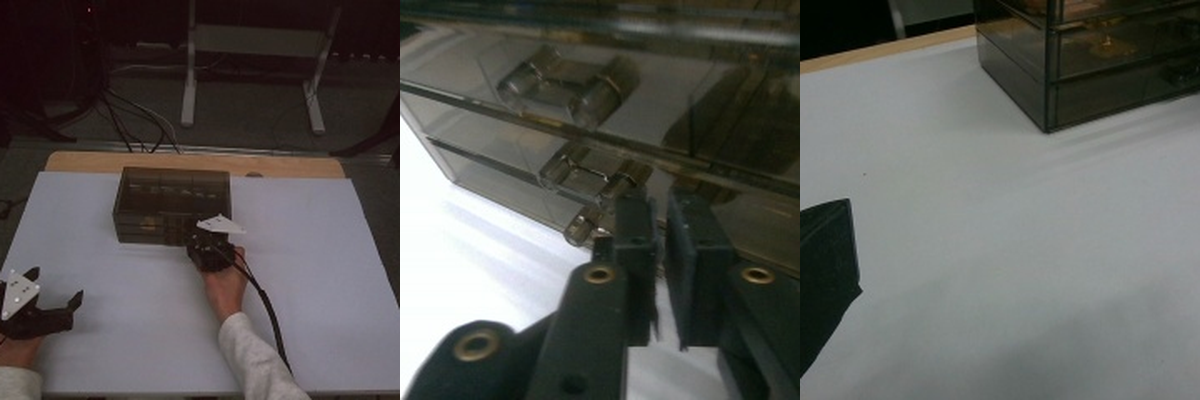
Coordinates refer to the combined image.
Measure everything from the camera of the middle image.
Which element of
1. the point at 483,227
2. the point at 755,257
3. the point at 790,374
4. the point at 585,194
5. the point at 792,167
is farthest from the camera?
the point at 483,227

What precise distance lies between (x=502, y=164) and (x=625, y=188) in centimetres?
8.0

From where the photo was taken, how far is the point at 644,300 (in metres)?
0.076

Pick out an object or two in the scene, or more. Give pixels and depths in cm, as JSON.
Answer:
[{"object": "small silver metal drawer knobs", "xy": [594, 178], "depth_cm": 11.3}]

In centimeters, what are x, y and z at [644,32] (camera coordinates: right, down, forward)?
(0.9, -3.5, 7.6)

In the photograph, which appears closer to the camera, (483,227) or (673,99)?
(673,99)

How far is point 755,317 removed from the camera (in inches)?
2.25

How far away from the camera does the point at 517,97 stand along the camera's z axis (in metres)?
0.100

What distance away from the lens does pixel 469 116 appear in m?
0.146

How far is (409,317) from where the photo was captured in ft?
0.539

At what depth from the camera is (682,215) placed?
0.082m

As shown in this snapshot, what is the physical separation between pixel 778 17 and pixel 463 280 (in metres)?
0.160

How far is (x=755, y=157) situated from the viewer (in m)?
0.074

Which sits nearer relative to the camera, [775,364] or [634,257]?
[775,364]

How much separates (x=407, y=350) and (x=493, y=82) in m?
0.115

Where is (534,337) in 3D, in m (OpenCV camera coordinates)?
(-0.011, 0.024, 0.063)

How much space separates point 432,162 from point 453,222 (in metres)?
0.061

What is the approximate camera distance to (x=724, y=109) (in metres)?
0.078
